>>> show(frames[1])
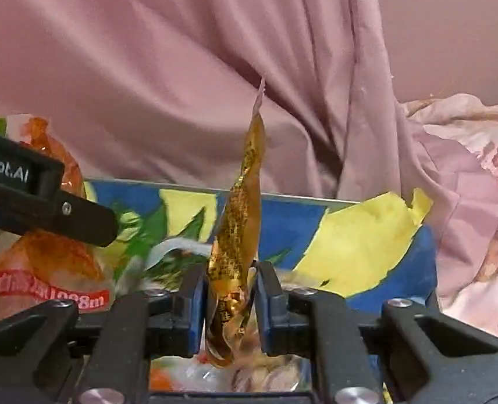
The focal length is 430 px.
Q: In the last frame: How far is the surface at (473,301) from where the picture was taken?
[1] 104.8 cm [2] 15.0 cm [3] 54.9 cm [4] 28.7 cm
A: [4] 28.7 cm
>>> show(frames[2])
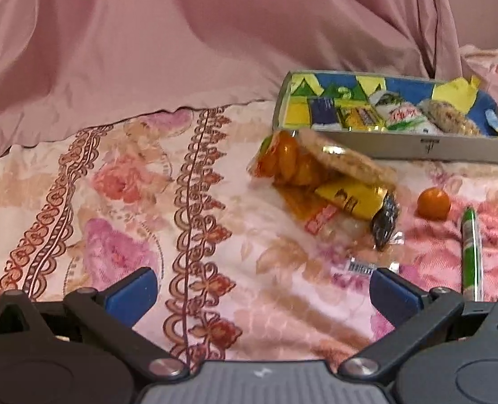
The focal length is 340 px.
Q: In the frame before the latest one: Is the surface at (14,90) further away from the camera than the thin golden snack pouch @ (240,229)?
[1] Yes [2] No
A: [1] Yes
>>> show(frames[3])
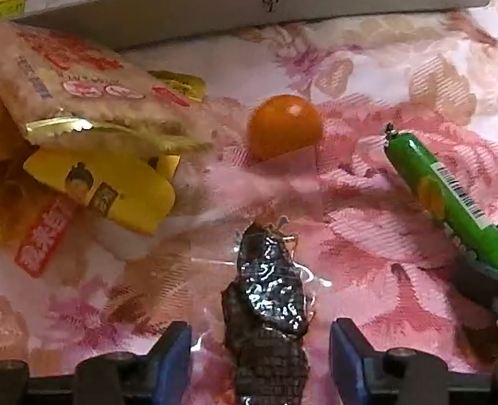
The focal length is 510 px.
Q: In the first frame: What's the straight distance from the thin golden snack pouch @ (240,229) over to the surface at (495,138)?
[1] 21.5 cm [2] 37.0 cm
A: [2] 37.0 cm
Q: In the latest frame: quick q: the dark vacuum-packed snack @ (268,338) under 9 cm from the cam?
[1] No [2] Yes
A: [1] No
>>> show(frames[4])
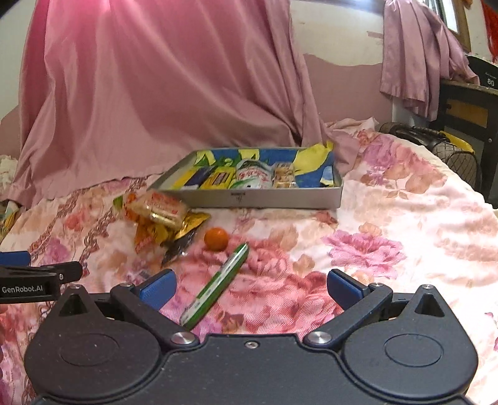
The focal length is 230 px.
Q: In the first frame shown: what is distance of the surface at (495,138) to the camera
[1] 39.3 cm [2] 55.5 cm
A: [1] 39.3 cm
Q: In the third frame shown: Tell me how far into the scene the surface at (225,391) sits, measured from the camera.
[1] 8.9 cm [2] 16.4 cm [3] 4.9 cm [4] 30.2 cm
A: [2] 16.4 cm
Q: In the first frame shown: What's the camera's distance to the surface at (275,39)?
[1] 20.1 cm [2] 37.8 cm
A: [2] 37.8 cm
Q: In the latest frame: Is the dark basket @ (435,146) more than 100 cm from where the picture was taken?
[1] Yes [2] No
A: [2] No
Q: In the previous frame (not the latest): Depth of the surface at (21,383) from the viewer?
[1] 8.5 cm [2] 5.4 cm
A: [1] 8.5 cm
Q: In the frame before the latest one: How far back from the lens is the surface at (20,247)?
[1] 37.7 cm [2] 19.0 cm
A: [2] 19.0 cm
